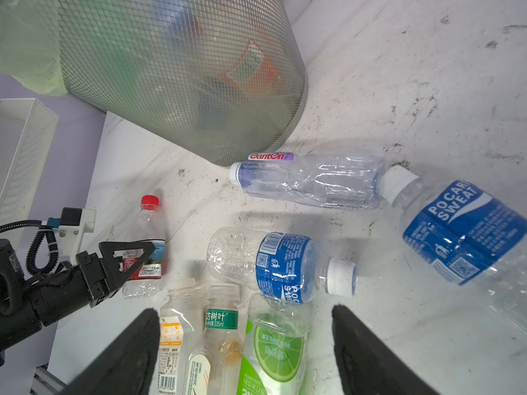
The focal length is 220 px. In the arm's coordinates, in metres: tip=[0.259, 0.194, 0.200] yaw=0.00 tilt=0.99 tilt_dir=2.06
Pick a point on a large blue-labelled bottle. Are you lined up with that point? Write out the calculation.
Large blue-labelled bottle: pixel (460, 232)
Spot straight below the gripper: (330, 298)
Gap right in the picture ~ 0.097 m
Gap up in the picture ~ 0.042 m
Picture right, in the arm's axes = (cos(yaw), sin(yaw)) = (cos(0.00), sin(0.00)) = (1.000, 0.000)
Picture up, in the arm's axes = (-sin(yaw), cos(yaw)) = (0.000, 1.000)
Move = gap right * picture right + gap up * picture up = 0.097 * (1.000, 0.000) + 0.042 * (0.000, 1.000) = (0.097, 0.042) m
New position = tip + move = (0.259, 0.194) + (0.097, 0.042) = (0.356, 0.236) m
Length of the move = sqrt(0.097**2 + 0.042**2) = 0.106 m
Lined up (within 0.02 m)? 0.106 >= 0.02, so no
